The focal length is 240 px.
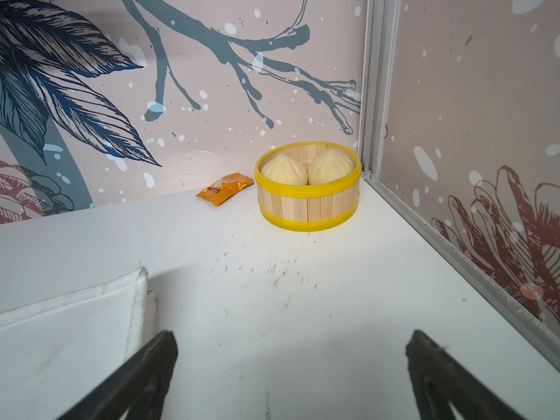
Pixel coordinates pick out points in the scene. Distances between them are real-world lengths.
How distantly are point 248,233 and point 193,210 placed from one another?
12.7cm

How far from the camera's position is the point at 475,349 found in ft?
0.629

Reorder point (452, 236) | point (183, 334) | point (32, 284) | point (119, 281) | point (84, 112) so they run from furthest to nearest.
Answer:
point (84, 112)
point (452, 236)
point (32, 284)
point (119, 281)
point (183, 334)

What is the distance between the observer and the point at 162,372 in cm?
9.0

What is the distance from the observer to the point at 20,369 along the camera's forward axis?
0.214 m

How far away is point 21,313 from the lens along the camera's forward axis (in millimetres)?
253

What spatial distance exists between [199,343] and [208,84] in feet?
1.335

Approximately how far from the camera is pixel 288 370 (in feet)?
0.640

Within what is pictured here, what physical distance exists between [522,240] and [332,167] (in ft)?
0.783

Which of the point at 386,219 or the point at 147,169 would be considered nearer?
the point at 386,219

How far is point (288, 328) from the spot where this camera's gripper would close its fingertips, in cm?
14.0

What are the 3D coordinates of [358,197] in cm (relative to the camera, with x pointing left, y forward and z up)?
(-12.3, 36.1, 1.7)

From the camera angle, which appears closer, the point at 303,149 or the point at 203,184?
the point at 303,149

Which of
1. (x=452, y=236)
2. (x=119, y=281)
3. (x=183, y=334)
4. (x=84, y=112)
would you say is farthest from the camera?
(x=84, y=112)

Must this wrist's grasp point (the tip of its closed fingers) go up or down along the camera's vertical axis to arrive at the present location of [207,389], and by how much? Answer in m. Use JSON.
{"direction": "down", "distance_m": 0.084}

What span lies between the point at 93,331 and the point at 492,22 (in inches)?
20.24

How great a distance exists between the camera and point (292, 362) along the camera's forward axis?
0.200 meters

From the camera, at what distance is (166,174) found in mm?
503

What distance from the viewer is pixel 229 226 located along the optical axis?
365 millimetres

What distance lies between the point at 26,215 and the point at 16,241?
0.141 m

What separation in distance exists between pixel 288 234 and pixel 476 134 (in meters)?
0.274

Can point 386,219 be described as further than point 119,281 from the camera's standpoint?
Yes

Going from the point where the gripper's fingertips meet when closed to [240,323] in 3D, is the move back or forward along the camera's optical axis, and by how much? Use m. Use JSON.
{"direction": "forward", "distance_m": 0.138}

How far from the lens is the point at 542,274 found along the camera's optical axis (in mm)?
249

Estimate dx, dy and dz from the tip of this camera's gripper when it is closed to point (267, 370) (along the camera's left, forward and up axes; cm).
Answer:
(1.4, 10.2, -7.4)

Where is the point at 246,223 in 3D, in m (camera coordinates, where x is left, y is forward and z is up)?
(0.051, 0.368, -0.019)

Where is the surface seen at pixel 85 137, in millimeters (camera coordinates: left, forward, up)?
(362, 451, 127)
